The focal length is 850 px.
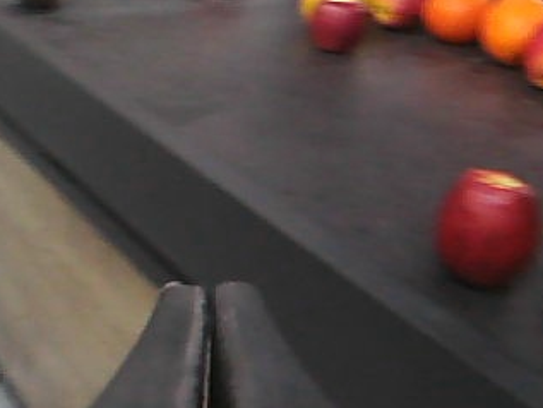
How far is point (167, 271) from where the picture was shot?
2.773ft

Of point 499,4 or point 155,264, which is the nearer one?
point 155,264

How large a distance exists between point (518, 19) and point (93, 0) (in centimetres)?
63.1

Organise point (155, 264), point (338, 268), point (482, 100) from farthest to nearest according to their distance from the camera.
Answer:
point (482, 100) → point (155, 264) → point (338, 268)

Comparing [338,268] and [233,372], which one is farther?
[338,268]

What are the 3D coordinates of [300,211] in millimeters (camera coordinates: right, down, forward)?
(25, 7, 742)

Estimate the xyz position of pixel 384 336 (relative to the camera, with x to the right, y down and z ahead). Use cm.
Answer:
(6.5, 7.7, 51.3)

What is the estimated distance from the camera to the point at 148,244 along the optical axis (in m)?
0.870

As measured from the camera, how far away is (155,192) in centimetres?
70.7

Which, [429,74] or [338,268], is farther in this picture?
[429,74]

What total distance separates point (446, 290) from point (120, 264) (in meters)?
0.424

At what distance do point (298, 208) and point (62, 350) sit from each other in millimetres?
550

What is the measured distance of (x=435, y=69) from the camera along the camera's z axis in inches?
44.36

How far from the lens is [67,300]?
3.626 ft

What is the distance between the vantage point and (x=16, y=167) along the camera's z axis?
1166mm

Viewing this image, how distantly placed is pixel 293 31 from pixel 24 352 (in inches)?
24.84

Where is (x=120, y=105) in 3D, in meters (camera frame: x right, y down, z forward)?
(-0.134, -0.087, 0.742)

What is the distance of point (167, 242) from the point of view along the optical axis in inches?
28.05

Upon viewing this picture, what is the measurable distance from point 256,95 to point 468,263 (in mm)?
418

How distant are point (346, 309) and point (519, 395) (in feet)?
0.400

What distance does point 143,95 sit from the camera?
3.129 feet

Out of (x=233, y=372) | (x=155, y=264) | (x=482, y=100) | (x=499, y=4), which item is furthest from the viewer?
(x=499, y=4)

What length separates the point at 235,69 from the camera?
3.499ft
